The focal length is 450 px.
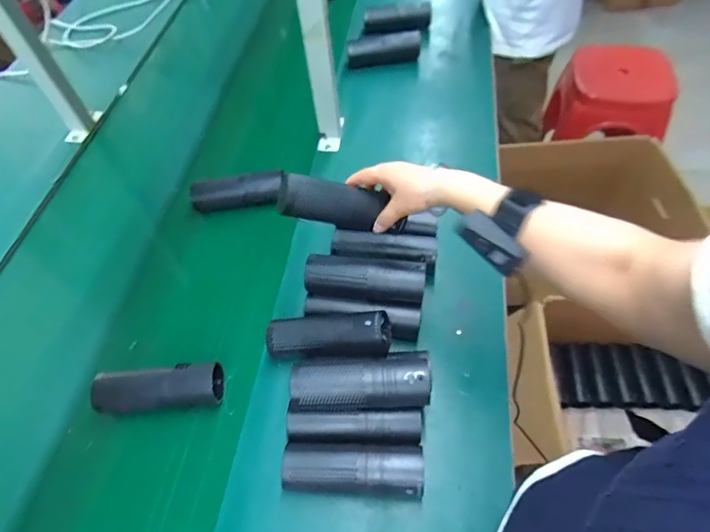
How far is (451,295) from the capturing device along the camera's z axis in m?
0.708

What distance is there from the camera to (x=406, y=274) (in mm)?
605

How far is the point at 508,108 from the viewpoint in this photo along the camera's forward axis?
129.6cm

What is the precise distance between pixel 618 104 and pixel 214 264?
133.9 centimetres

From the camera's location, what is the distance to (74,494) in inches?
24.25

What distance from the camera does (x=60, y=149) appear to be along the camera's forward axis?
977 mm

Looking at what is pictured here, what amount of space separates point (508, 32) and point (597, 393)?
94.8 cm

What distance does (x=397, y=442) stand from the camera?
1.794 ft

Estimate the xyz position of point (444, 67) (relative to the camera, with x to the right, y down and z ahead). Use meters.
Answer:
(0.207, -0.464, 1.059)

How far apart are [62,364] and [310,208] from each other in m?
0.646

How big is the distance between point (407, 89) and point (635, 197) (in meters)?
0.831

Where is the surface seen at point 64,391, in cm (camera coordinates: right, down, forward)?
(-54.5, 23.5, 85.5)

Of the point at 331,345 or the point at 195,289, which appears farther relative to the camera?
the point at 195,289

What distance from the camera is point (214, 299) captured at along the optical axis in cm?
97.3

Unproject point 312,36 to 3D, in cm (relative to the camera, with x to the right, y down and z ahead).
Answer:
(-6.9, -37.5, 74.3)

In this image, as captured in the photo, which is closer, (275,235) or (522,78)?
(275,235)

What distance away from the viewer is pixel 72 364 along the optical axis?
2.903 ft

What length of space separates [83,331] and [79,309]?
4.5 centimetres

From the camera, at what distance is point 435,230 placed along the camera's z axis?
2.309ft

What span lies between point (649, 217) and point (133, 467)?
1.489 m

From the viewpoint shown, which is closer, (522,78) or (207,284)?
(207,284)

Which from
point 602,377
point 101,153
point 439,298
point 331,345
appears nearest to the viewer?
point 331,345

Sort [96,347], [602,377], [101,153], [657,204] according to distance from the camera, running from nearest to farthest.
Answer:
[96,347], [101,153], [602,377], [657,204]
